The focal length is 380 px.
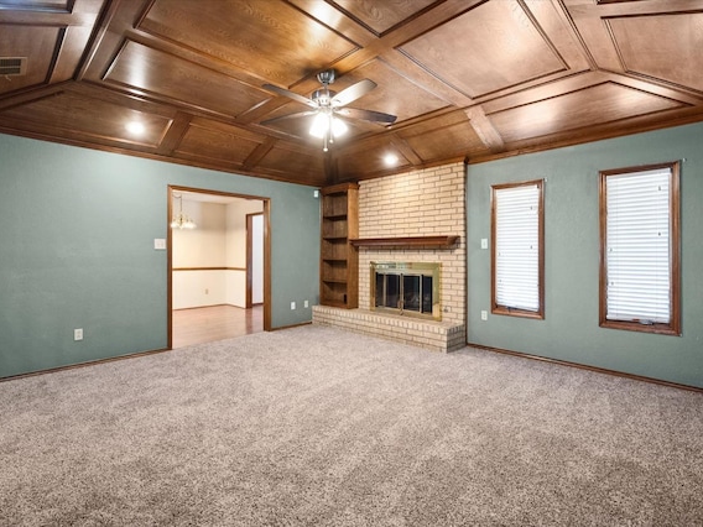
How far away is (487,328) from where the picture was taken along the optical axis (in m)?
4.70

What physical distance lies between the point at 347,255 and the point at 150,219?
2.89 metres

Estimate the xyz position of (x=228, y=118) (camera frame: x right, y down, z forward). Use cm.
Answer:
(-134, -158, 409)

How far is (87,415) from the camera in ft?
9.16

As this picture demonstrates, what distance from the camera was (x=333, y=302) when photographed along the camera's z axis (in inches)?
256

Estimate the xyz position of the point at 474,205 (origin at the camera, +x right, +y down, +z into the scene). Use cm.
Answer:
(157, -73, 481)

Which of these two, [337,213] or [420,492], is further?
[337,213]

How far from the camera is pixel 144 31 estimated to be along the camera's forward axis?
2.51m

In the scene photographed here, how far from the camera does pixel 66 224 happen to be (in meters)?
3.90

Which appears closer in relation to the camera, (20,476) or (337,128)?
(20,476)

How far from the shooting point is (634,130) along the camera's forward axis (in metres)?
3.63

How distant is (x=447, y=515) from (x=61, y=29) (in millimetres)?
3561

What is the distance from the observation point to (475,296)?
189 inches

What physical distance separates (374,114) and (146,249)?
3122mm

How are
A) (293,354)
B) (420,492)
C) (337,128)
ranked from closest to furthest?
1. (420,492)
2. (337,128)
3. (293,354)

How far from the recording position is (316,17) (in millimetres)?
2415

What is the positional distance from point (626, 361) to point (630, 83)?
8.32 feet

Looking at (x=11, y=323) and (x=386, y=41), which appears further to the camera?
(x=11, y=323)

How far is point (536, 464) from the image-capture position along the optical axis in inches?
84.6

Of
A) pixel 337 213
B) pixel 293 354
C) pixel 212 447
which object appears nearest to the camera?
pixel 212 447

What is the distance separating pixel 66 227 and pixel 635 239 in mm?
5726

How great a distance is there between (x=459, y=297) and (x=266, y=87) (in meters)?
3.38

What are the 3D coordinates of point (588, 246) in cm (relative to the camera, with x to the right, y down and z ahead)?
(246, -17, 392)
